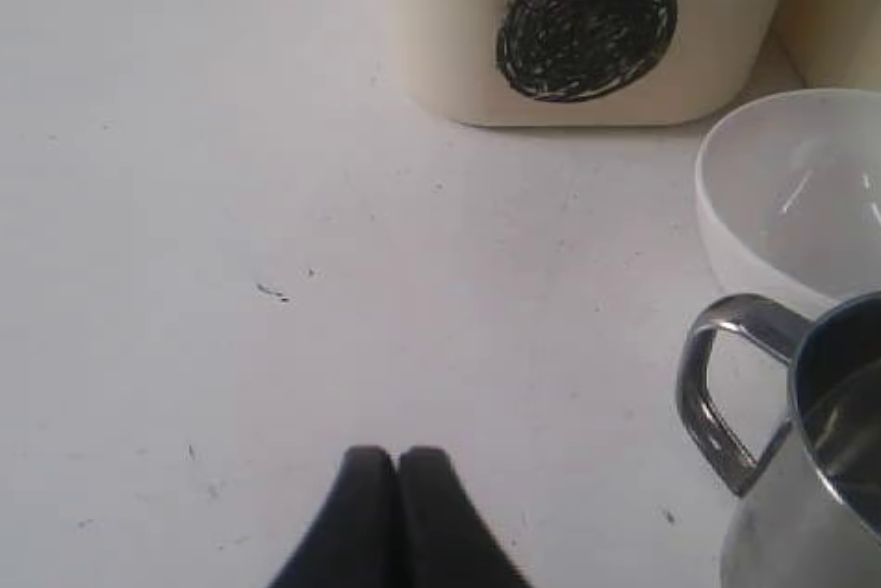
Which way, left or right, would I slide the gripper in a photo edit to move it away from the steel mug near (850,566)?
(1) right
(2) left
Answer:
2
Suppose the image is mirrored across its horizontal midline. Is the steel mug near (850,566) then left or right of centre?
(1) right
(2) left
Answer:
1
